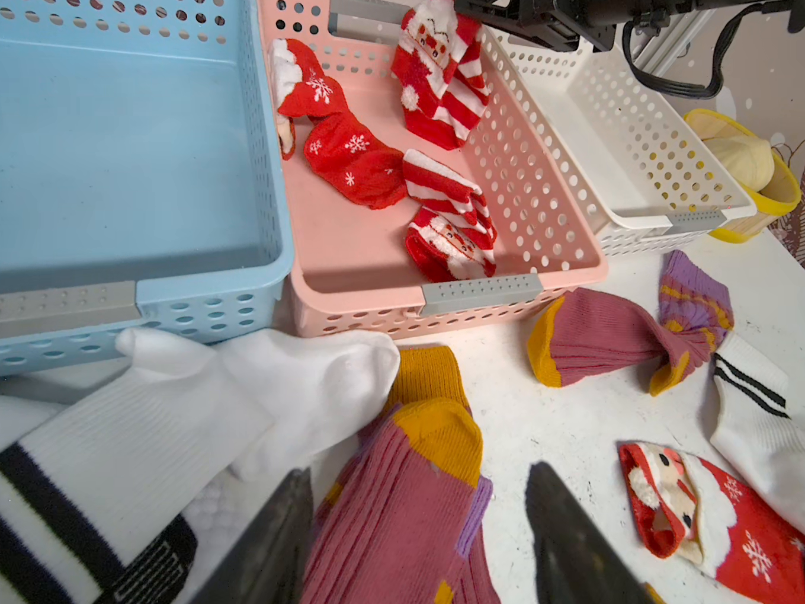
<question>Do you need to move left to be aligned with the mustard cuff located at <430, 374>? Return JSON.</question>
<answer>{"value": false}</answer>
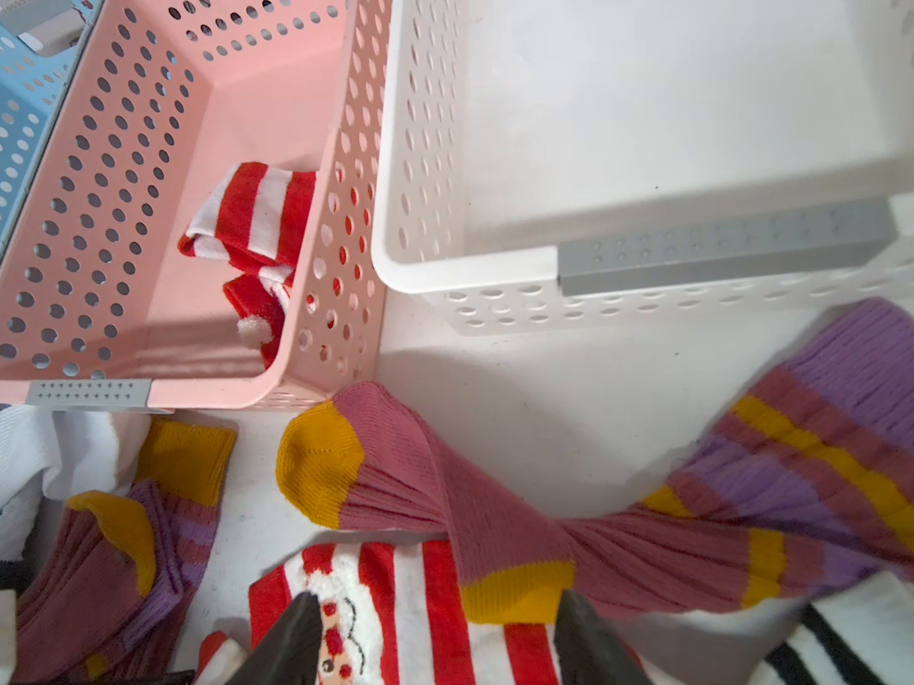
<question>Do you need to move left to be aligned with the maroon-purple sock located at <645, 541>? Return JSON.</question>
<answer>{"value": false}</answer>
